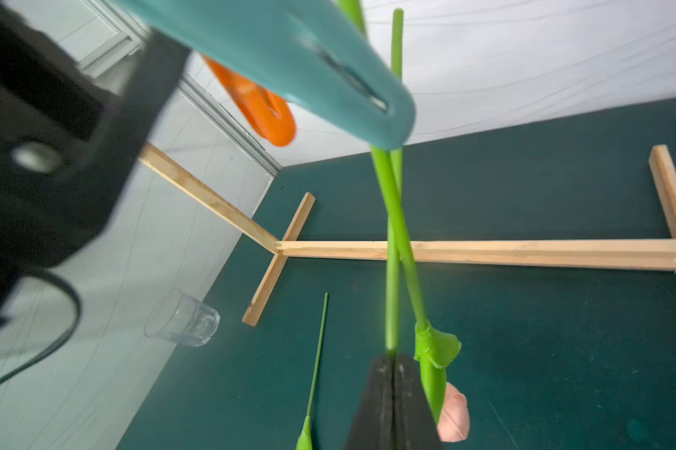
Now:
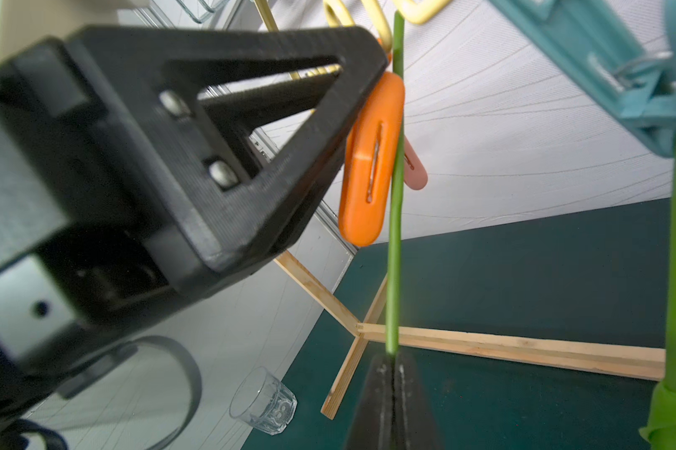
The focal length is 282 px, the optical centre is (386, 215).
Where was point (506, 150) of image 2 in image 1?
[418, 66]
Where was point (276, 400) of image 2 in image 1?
[198, 318]
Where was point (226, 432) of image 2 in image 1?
[147, 351]
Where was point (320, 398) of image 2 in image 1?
[241, 310]
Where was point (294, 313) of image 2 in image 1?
[211, 237]
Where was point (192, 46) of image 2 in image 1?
moved
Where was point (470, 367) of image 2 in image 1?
[375, 270]
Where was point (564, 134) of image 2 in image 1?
[470, 52]
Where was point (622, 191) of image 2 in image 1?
[514, 113]
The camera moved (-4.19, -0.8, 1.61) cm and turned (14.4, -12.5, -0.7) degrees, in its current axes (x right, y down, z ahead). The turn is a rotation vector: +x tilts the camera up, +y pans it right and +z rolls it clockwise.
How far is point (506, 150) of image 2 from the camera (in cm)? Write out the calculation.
Same point in image 1: (418, 66)
Lens distortion: small, but non-square pixels can throw off triangulation
Estimated depth ~ 50.5 cm
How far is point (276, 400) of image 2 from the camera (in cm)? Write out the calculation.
Same point in image 1: (198, 318)
Lens distortion: small, but non-square pixels can throw off triangulation
Estimated depth ~ 50.9 cm
